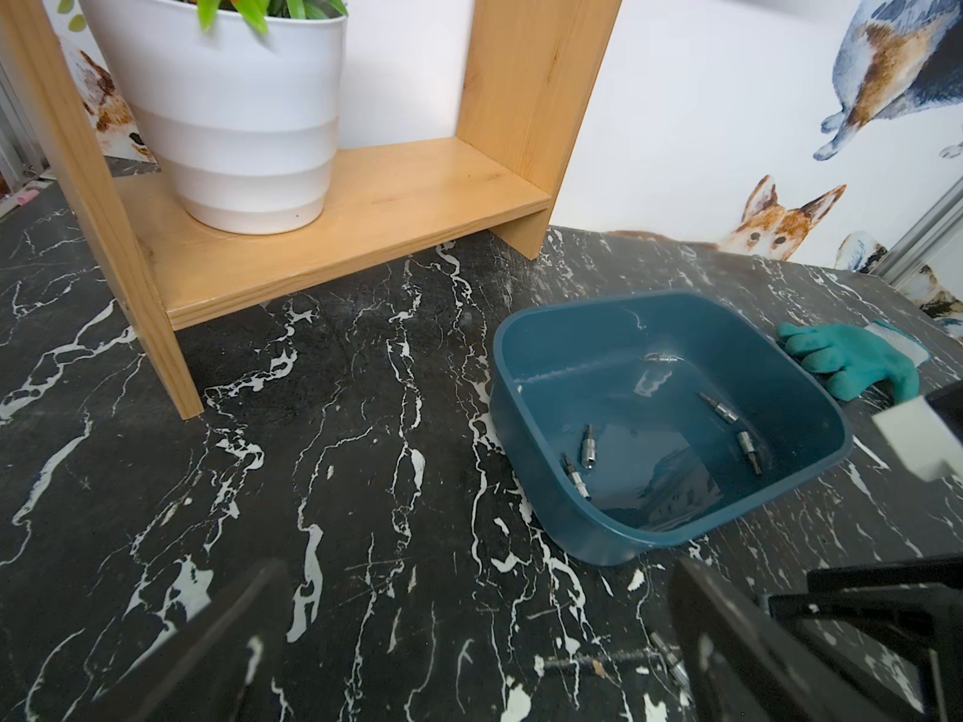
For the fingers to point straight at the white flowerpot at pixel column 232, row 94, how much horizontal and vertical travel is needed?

Left 4.8 inches and up 4.1 inches.

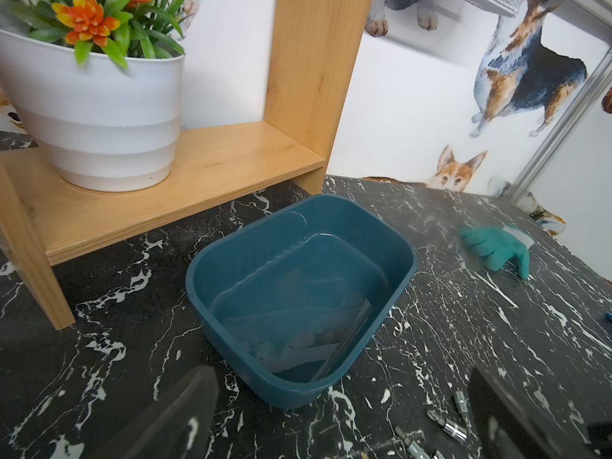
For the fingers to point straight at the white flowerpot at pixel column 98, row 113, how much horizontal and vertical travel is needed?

Left 7.1 inches and up 2.8 inches.

